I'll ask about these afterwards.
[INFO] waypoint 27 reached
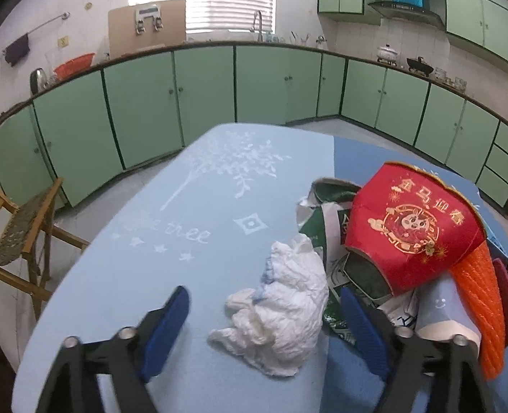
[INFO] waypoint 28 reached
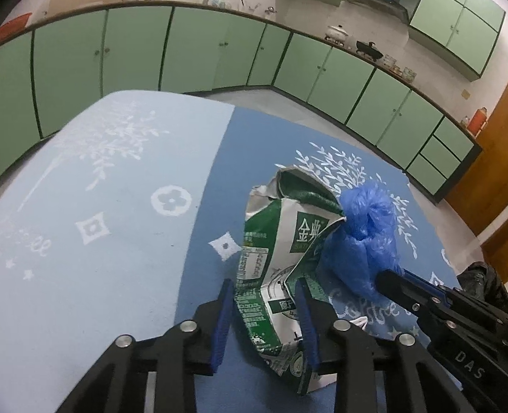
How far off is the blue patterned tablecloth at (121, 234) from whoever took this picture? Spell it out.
One hundred thirty-five millimetres

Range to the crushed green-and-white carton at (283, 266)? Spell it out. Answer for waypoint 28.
One hundred nineteen millimetres

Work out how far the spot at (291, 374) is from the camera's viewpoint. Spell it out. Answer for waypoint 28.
Ninety millimetres

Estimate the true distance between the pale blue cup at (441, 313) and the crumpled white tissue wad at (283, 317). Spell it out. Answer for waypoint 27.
Ninety-seven millimetres

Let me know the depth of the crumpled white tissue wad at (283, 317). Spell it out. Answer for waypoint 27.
Ninety-three millimetres

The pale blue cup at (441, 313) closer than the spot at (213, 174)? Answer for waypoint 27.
Yes

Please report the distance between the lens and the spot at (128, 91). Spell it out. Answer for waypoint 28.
Two hundred ninety-three millimetres

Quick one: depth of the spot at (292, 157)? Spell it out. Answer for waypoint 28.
Two hundred fifty-seven millimetres

